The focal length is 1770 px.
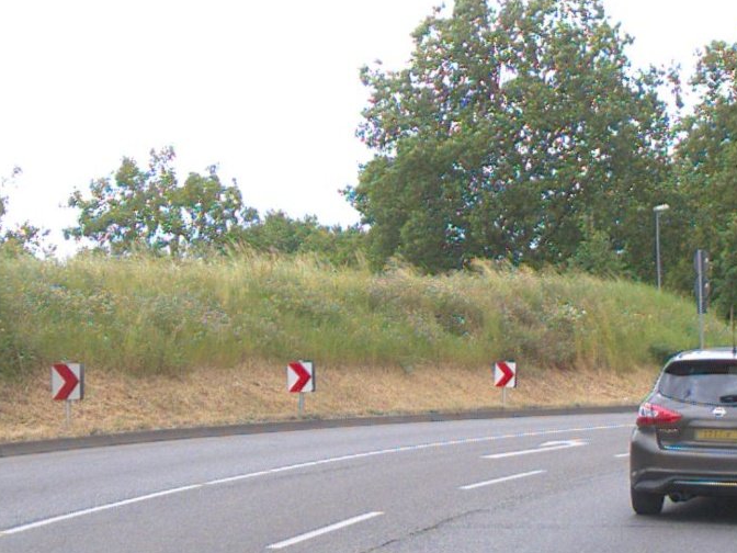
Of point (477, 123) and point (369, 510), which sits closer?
point (369, 510)

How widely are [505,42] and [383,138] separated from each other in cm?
653

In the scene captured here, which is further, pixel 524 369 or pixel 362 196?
pixel 362 196

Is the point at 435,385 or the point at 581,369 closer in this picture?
the point at 435,385

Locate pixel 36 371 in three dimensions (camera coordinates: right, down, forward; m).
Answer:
(-5.44, 1.48, 29.22)

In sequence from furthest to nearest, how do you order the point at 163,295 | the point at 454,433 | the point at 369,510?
the point at 163,295 > the point at 454,433 > the point at 369,510

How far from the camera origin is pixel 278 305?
37656 millimetres

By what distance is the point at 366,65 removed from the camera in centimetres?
7409

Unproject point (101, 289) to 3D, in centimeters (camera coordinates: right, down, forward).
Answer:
(-509, 23, 3393)

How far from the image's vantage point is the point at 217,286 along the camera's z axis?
37941 mm

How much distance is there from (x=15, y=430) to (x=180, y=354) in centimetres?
681

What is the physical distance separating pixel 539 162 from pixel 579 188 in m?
2.15

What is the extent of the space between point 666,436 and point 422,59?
5935 cm

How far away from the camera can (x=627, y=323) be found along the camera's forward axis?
48.1 meters

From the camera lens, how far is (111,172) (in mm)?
62764

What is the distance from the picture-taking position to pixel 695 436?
1522 centimetres

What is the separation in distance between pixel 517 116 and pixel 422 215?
6.27 metres

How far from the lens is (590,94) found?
7334 centimetres

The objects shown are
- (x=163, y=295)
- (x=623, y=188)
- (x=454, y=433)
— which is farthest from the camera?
(x=623, y=188)

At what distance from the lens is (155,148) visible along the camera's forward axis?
62.5 meters

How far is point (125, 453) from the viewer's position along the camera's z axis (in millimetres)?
23196

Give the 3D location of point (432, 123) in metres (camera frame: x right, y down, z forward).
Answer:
(2.66, -5.97, 72.72)

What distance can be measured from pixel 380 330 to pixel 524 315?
6.18 metres
